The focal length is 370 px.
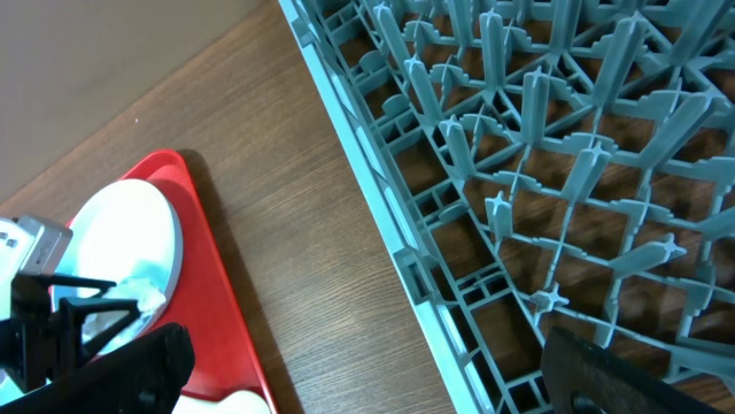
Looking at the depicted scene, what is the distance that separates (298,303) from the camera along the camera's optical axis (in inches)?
12.75

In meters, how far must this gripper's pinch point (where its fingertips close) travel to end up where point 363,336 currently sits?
0.212

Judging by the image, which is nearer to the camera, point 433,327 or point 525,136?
point 433,327

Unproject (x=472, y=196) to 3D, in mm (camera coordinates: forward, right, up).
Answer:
(284, 83, 7)

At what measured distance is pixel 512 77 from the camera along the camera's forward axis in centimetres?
28.4

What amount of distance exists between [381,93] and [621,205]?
20.7 cm

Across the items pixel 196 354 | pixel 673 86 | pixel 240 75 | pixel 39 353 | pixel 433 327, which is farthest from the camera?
pixel 240 75

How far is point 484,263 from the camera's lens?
269 millimetres

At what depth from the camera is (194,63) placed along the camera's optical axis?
0.459 metres

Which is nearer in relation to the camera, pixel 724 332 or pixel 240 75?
pixel 724 332

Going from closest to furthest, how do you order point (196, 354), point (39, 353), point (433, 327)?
point (433, 327) < point (39, 353) < point (196, 354)

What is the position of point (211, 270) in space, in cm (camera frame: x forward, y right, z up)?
(36.5, -14.9, -6.4)

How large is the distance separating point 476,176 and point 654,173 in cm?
11.6

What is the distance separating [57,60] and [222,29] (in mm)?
179

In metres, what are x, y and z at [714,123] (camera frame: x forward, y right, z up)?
(0.237, 0.225, 0.053)

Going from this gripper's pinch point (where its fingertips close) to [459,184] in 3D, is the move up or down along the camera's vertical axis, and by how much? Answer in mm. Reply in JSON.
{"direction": "up", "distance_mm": 51}

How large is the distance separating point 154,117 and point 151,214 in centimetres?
13.3

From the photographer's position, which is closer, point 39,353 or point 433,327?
point 433,327

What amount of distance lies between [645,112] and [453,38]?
6.02 inches

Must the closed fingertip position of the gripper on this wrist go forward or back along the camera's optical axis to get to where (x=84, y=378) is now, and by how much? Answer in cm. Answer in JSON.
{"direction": "back", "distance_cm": 3.2}

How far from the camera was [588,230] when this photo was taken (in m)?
0.254

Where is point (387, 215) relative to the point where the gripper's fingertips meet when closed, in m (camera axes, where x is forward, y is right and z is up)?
(0.109, 0.013, 0.030)

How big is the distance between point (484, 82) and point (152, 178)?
0.377 metres

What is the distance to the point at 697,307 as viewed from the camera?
8.07 inches

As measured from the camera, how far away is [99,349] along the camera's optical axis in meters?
0.325

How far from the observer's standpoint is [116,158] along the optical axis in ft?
1.544

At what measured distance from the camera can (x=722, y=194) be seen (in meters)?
0.218
